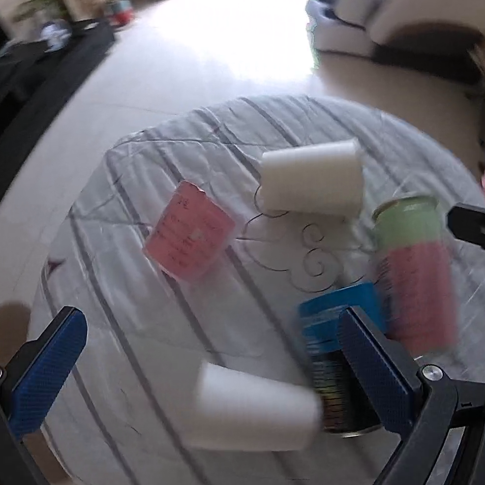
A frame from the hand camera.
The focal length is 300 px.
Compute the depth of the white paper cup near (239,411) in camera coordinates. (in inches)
I'd estimate 6.6 in.
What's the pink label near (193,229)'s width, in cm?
Maybe 5.5 cm.
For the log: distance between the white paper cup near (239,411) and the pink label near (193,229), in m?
roughly 0.137 m
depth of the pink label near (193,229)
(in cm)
Estimated at 23.1 cm.
